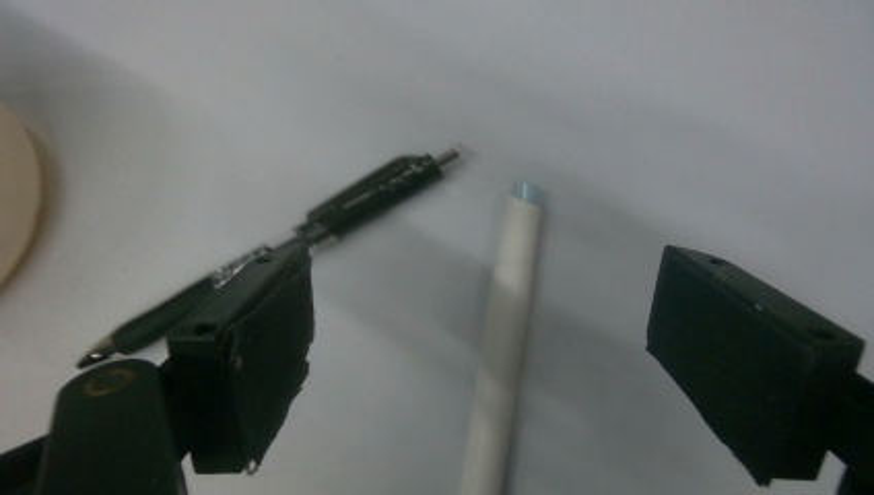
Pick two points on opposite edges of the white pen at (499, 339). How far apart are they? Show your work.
Real span ≈ 1.4 cm
Endpoints: (484, 337), (526, 343)
Span in pixels = √((526 - 484)² + (343 - 337)²) = 42 px
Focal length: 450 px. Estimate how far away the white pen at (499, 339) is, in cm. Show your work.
Distance from the camera = focal length · real span / span in pixels = 450 · 1.4 / 42 = 15.0 cm
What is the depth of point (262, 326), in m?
0.075
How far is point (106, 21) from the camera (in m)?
0.187
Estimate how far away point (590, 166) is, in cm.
16.0
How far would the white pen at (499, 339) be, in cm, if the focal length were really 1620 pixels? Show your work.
Distance from the camera = focal length · real span / span in pixels = 1620 · 1.4 / 42 = 54.0 cm
